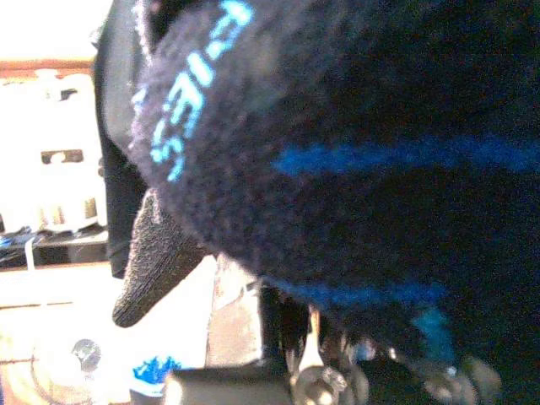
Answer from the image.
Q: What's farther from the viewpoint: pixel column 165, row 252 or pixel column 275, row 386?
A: pixel column 165, row 252
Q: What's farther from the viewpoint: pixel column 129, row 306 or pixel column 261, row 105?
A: pixel column 129, row 306
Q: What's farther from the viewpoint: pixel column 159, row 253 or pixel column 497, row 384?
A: pixel column 159, row 253
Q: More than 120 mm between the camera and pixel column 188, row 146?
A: no
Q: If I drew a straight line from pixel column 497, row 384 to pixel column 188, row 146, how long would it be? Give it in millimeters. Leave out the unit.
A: 58
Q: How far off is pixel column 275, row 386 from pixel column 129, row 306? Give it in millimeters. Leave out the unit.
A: 63
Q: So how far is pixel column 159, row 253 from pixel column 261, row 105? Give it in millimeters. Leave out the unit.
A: 52
